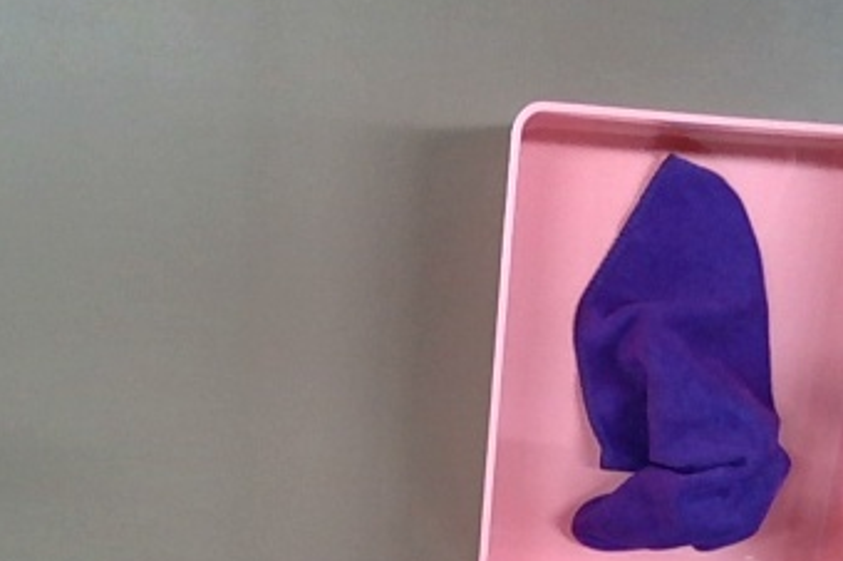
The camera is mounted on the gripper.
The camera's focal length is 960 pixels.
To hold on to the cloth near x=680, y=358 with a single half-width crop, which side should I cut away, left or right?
Left
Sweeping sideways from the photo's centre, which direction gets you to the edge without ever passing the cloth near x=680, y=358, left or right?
Left
